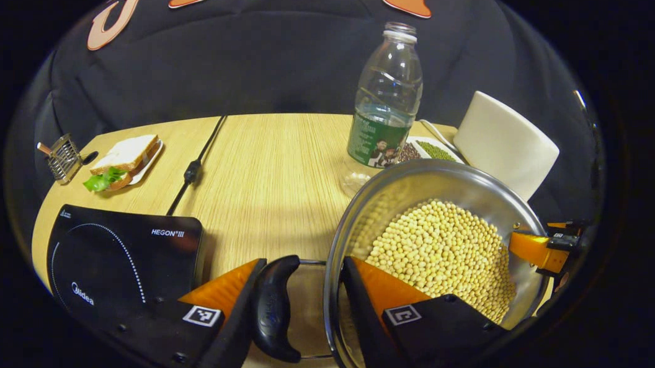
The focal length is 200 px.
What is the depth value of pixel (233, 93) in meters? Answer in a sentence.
The camera's distance to pixel (233, 93) comes out to 0.356 metres.
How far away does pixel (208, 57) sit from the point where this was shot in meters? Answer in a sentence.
Measured from the camera, pixel (208, 57) is 0.265 metres away.
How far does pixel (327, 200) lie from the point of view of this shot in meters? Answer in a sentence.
From where the picture was taken, pixel (327, 200) is about 0.236 metres away.
